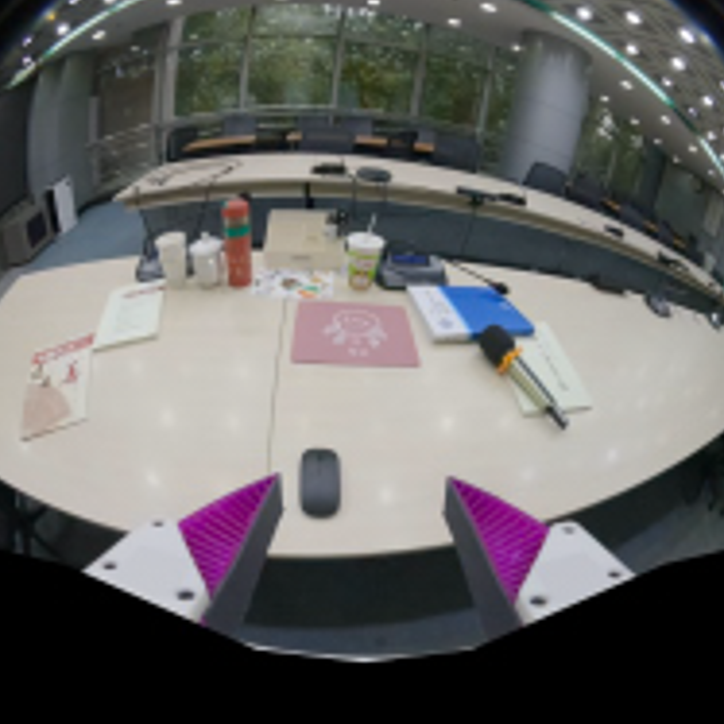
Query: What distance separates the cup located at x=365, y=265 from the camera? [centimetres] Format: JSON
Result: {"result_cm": 79.5}
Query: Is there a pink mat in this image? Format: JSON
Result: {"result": true}
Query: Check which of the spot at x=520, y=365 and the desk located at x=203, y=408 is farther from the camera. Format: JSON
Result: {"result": "spot at x=520, y=365"}
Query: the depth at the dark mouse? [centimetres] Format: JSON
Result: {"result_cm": 44.8}
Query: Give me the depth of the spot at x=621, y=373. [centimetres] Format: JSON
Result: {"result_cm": 75.1}
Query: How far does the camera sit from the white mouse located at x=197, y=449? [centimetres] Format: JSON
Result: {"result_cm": null}
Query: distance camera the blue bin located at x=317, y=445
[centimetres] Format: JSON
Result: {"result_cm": null}
